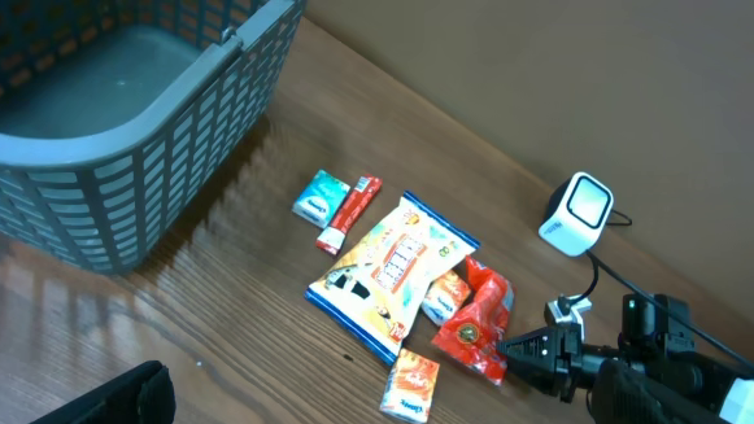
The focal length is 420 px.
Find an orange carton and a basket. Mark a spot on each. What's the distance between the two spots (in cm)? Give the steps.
Orange carton: at (410, 388), depth ~ 49.3 cm
Basket: at (121, 84), depth ~ 54.8 cm
Difference across the image ~ 53.3 cm
Depth difference = 54.8 - 49.3 = 5.5 cm
Total distance = sqrt(difference across the image**2 + depth difference**2) = sqrt(53.3**2 + 5.5**2) = 53.6 cm
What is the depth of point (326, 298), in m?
0.52
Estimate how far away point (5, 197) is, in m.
0.29
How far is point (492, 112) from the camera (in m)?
0.79
